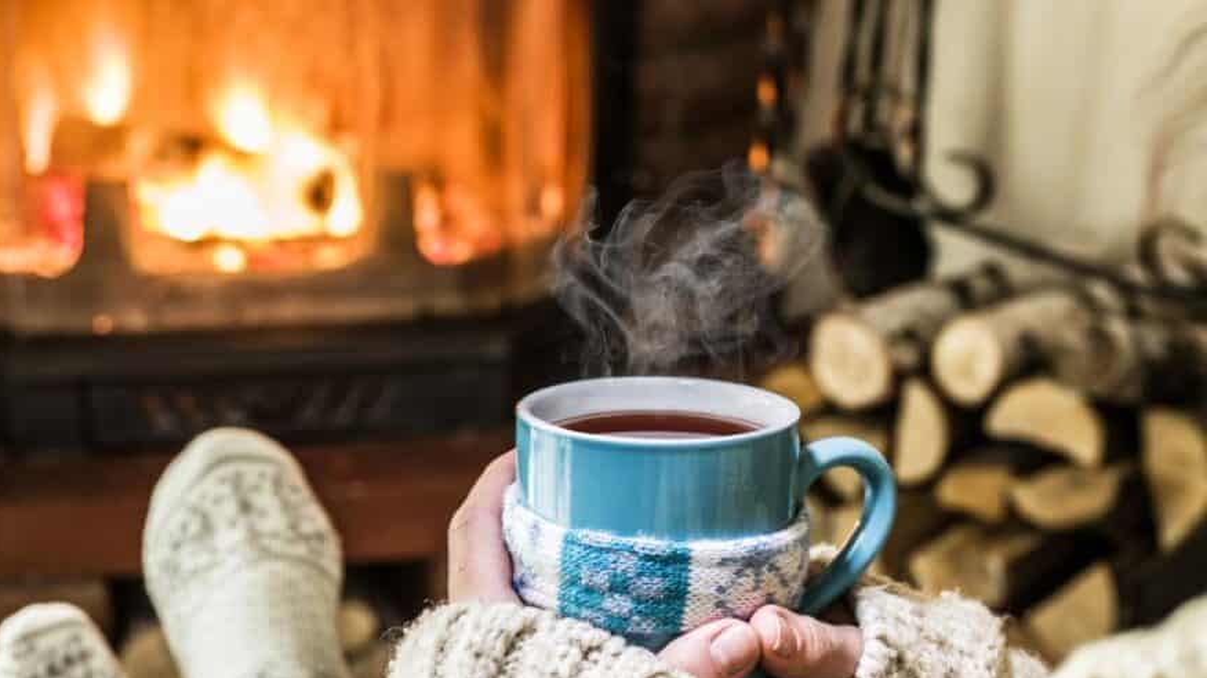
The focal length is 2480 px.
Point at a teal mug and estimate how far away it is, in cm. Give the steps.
Pixel: (694, 495)
Endpoints: (545, 387), (836, 597)
Apparent size = sqrt((836 - 545)^2 + (597 - 387)^2) = 359 px
Actual size ≈ 11.4 cm
Distance from the camera = focal length * actual size / apparent size = 2480 * 11.4 / 359 = 78.8 cm
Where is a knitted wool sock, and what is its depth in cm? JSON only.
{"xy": [250, 619], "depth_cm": 116.9}
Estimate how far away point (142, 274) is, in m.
1.60
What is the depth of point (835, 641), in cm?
82.0
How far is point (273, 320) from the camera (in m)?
1.64
